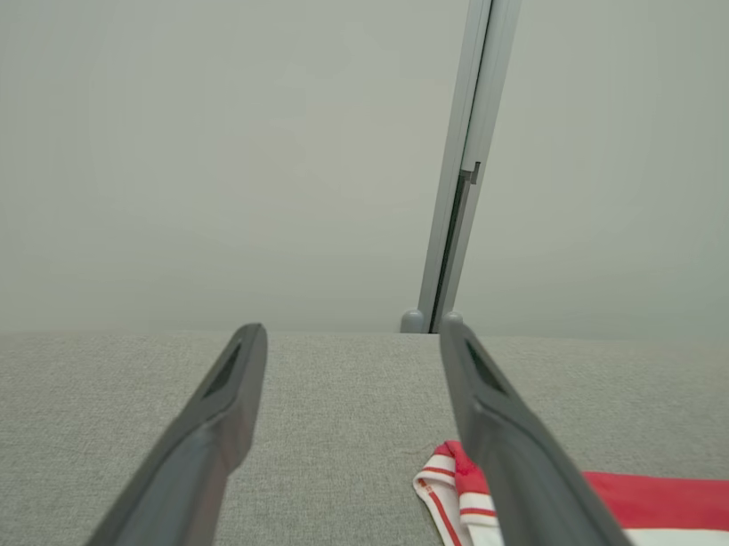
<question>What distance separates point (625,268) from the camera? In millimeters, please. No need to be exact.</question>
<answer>808</answer>
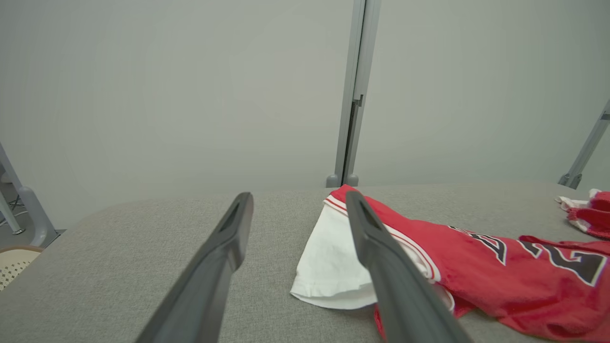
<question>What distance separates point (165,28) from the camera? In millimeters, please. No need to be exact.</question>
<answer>559</answer>
